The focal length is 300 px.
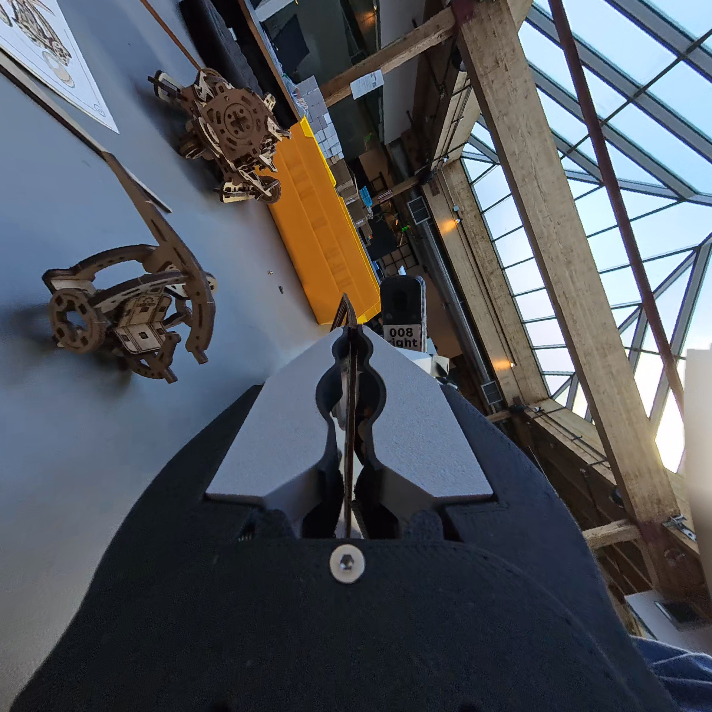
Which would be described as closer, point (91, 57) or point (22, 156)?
point (22, 156)

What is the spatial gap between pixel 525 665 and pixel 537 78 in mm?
7180

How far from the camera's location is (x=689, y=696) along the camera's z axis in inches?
9.28

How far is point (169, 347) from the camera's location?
12.4 centimetres

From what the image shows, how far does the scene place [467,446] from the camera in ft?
0.246

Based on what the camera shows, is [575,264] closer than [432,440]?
No

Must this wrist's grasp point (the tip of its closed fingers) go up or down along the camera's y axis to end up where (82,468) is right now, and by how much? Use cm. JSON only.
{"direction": "down", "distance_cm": 5.3}

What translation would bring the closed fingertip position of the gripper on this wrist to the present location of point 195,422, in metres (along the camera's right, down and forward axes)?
(-0.084, 0.049, 0.004)

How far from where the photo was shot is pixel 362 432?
0.229m

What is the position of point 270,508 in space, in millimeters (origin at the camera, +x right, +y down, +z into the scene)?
(-18, 32, 63)

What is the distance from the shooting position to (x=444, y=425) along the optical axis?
3.19 inches

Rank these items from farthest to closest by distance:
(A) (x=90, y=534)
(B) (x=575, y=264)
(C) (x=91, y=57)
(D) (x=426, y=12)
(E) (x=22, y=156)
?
(D) (x=426, y=12) > (B) (x=575, y=264) > (C) (x=91, y=57) > (E) (x=22, y=156) > (A) (x=90, y=534)

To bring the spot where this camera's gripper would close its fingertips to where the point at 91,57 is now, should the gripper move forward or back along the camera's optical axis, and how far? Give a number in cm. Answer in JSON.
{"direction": "forward", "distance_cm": 3.9}

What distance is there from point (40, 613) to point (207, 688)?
8.3 centimetres

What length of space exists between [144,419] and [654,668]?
1.533ft

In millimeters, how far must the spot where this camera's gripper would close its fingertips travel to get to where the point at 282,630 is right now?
123

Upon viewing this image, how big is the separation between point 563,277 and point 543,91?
343.2 centimetres

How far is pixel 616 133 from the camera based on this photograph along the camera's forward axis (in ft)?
15.386

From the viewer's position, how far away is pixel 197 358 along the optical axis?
0.396 ft

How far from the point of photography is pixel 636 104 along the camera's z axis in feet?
13.783

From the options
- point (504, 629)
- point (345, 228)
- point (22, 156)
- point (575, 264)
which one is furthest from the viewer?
point (575, 264)

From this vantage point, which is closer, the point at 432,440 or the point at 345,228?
the point at 432,440

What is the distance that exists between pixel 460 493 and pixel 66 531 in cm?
11.8

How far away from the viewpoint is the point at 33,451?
0.092m

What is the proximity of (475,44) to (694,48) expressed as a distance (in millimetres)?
2424

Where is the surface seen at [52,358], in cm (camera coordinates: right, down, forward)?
(-10.8, 0.1, 10.7)

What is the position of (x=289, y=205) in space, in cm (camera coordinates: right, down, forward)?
(-9.8, -22.1, 43.9)
